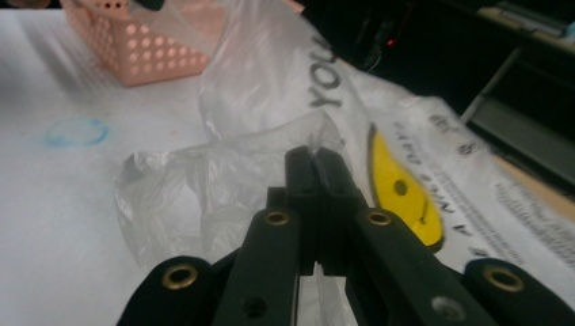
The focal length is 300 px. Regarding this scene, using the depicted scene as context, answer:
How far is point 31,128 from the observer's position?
0.27 metres

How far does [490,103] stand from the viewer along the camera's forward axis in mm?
1451

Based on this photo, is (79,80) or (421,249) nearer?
(421,249)

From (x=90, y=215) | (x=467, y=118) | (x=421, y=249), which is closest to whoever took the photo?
(x=421, y=249)

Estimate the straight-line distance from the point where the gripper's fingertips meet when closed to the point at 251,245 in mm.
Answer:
54

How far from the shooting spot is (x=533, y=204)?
34.8 centimetres

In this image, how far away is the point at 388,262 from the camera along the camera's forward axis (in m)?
0.06

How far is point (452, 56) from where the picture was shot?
5.199 ft

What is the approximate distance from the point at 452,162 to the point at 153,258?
34.3cm

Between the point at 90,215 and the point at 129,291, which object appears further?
the point at 90,215

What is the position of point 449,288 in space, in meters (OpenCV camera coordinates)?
(0.028, 0.022, 0.051)

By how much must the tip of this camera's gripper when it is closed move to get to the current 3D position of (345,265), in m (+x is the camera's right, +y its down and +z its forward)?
(0.007, 0.021, -0.033)

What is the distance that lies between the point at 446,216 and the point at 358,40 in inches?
65.30

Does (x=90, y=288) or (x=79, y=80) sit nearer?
(x=90, y=288)

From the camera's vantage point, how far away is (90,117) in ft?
0.97

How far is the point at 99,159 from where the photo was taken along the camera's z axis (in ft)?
0.85

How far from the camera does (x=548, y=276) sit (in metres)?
0.28

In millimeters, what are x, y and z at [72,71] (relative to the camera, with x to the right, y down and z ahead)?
(-254, -108, 346)

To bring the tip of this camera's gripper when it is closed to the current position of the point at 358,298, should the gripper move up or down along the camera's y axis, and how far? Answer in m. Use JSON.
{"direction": "down", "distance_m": 0.026}

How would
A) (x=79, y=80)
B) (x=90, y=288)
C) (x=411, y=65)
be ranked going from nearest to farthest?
1. (x=90, y=288)
2. (x=79, y=80)
3. (x=411, y=65)

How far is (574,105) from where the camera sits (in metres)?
1.26

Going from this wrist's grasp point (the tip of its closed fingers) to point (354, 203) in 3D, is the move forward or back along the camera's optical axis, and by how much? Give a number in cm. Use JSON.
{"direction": "back", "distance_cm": 3.4}

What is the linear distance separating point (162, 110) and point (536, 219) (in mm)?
442

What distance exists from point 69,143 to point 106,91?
0.09m

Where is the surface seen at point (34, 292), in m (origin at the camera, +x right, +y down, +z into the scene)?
(-0.153, 0.079, 0.178)

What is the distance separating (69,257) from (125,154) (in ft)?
0.34

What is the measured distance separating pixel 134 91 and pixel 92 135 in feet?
0.28
